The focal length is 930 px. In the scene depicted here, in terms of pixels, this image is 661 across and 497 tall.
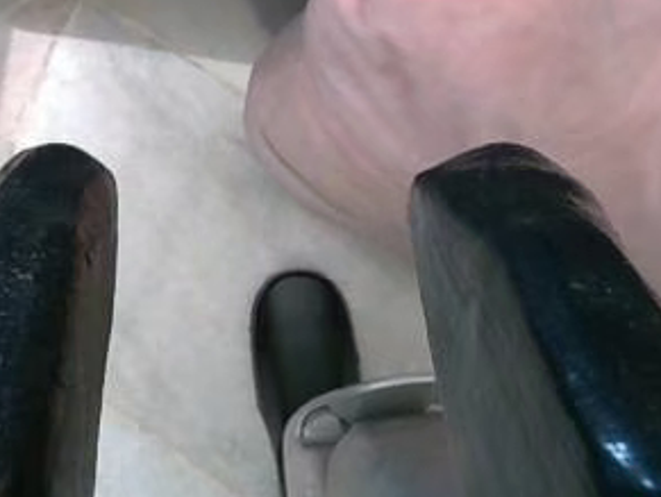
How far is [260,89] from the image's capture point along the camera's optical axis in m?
0.47

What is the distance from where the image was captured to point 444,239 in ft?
0.30

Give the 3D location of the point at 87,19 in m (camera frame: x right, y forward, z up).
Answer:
(-0.177, 0.645, 0.167)

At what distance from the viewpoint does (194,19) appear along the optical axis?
0.65m

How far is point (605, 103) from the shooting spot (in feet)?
1.13

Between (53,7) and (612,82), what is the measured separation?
1.449ft

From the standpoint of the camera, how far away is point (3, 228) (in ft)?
0.24

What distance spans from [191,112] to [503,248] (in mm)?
596

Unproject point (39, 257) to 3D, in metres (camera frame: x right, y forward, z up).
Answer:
(-0.022, 0.069, -0.001)

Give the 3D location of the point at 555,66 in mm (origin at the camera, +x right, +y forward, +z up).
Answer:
(78, 333, 64)

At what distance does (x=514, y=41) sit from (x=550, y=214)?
259mm

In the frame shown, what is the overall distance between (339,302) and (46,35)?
28.5 cm

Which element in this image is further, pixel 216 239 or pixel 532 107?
pixel 216 239

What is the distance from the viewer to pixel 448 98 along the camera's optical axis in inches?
13.44

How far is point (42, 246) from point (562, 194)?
4.5cm

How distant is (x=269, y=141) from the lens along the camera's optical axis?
1.617 feet

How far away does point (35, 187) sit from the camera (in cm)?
8.0

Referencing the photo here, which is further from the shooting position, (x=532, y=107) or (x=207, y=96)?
(x=207, y=96)

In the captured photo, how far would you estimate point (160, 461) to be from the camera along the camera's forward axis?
66.2 cm

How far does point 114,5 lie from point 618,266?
2.050 ft
